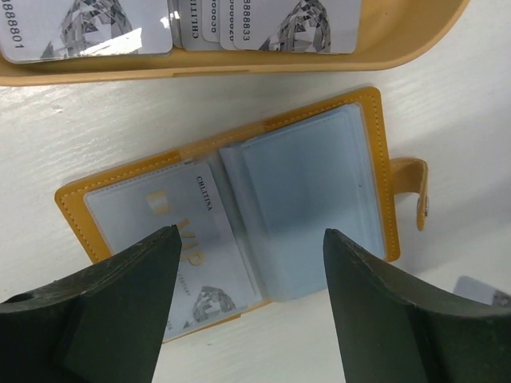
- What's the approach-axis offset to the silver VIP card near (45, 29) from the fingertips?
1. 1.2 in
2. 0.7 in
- 1
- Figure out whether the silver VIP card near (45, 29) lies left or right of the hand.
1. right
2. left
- 2
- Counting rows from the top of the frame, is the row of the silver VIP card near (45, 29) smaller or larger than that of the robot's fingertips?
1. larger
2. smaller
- 2
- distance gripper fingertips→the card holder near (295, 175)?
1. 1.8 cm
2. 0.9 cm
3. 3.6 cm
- 3
